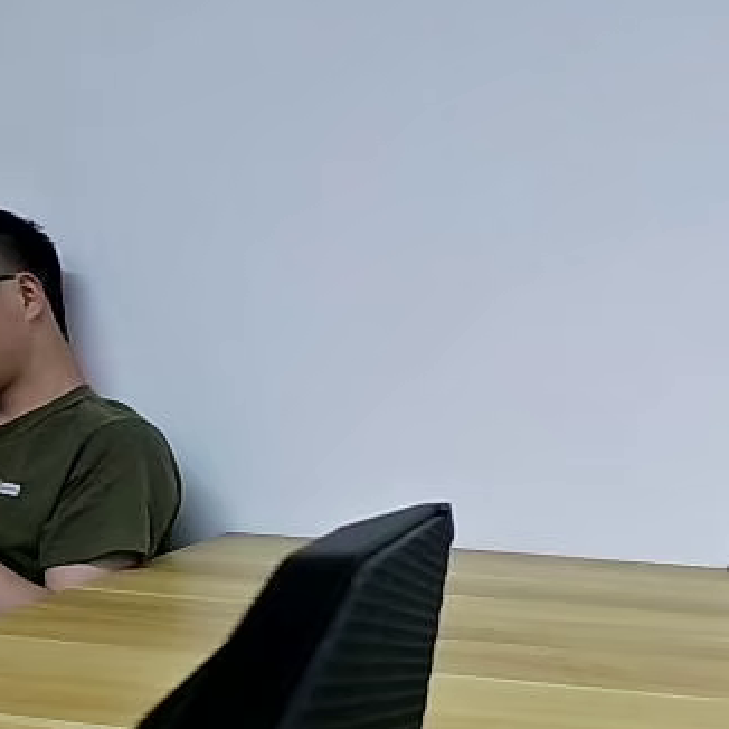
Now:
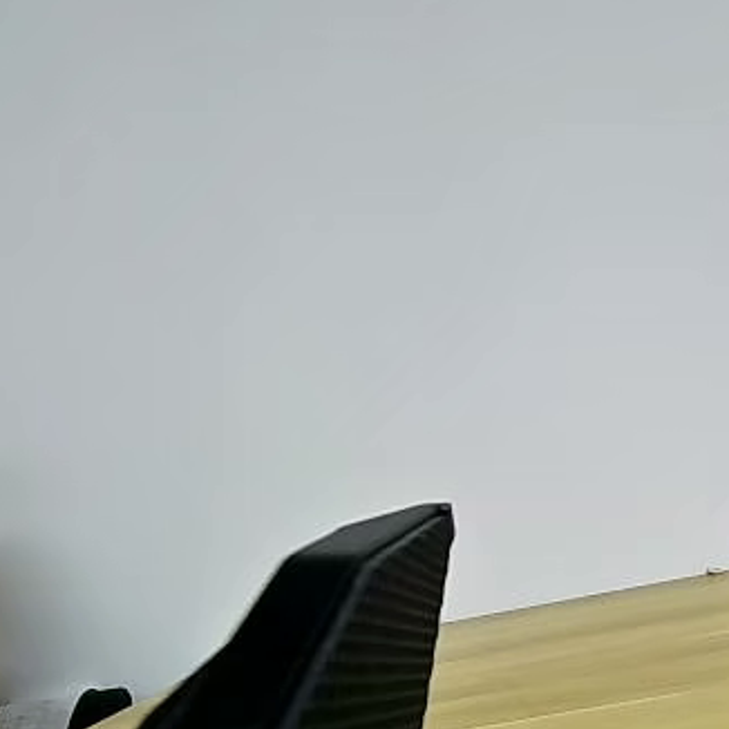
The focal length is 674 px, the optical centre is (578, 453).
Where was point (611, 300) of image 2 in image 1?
[699, 299]
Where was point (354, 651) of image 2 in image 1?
on the gripper
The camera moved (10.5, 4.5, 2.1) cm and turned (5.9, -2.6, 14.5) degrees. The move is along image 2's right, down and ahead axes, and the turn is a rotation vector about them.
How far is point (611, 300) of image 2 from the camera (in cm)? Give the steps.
In image 1: (699, 299)
Lens distortion: small
Corrected for the turn = (699, 299) rotated by (-5.9, 2.6, -14.5) degrees = (694, 340)
Shift in x = 694 − 611 = 83 px
Pixels from centre = 694 − 578 = 116 px
Depth = (focal length × move right − pixels from centre × move ahead) / shift = (674 × 10.5 − 116 × 2.1) / 83 = (7077 − 243.6) / 83 = 6833.4 / 83 = 82.3 cm
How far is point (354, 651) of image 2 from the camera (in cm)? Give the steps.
In image 1: it moves with the camera, so can't triangulate
Depth ≈ 6.6 cm
